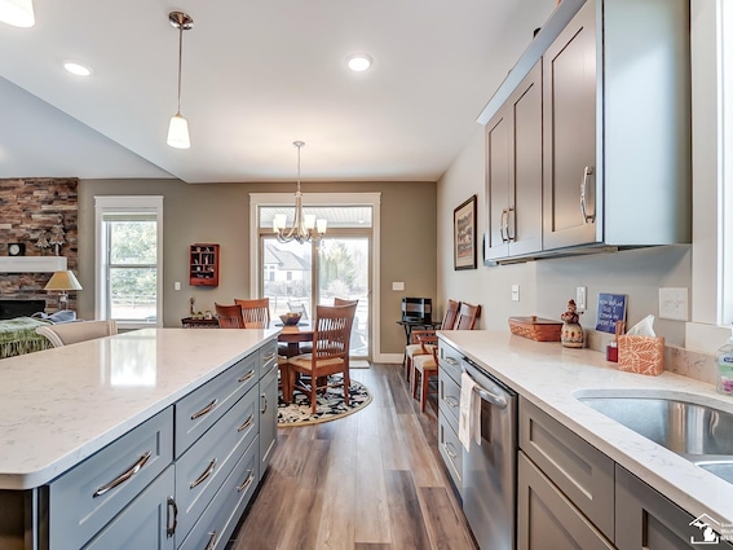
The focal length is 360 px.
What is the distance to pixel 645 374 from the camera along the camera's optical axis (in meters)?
1.28

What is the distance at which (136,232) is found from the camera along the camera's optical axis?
5402 millimetres

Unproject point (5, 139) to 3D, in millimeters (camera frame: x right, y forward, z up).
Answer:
(-4696, 4536, 1766)

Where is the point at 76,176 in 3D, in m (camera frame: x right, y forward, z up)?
(-4.38, 5.31, 1.49)

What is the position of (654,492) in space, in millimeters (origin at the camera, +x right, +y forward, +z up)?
(509, 658, -385)

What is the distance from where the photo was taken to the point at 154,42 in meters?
2.13

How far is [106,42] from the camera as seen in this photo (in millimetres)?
2129

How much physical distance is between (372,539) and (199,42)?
9.32ft

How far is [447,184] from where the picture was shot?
4664 mm

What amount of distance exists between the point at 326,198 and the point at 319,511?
13.5 ft

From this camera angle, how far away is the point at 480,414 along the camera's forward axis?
1495mm

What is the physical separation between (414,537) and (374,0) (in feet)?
8.60

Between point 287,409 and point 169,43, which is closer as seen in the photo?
point 169,43

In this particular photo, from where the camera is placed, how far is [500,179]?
2.07 meters

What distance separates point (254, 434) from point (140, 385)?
934mm

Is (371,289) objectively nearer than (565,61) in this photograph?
No

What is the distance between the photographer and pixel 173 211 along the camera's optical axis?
209 inches

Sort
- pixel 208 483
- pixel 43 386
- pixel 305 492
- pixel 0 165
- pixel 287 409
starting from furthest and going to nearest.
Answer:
pixel 0 165 > pixel 287 409 > pixel 305 492 > pixel 208 483 > pixel 43 386

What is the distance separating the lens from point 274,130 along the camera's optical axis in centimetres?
342

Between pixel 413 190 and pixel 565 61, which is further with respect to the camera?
pixel 413 190

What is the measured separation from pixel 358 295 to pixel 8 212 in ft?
18.1

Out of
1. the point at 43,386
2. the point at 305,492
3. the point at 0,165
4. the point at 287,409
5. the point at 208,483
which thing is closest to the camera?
the point at 43,386

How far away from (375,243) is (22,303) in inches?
213
